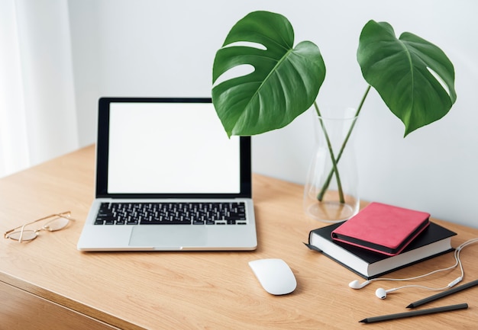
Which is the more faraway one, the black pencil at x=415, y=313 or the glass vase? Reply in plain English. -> Seen from the camera, of the black pencil at x=415, y=313 and the glass vase the further one is the glass vase.
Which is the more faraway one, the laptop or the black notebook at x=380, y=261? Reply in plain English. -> Seen from the camera, of the laptop and the black notebook at x=380, y=261 the further one is the laptop.
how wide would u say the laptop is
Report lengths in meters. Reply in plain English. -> The true width of the laptop is 0.31 m.
